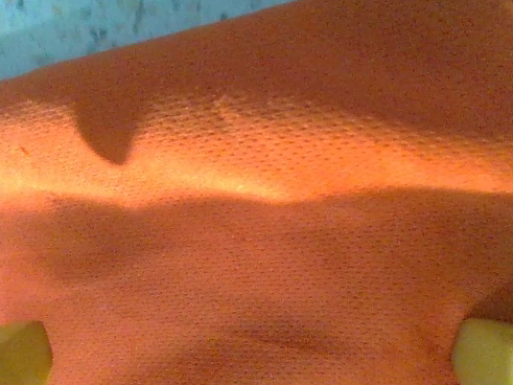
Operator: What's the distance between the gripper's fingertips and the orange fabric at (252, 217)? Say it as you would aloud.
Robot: Twenty-eight millimetres
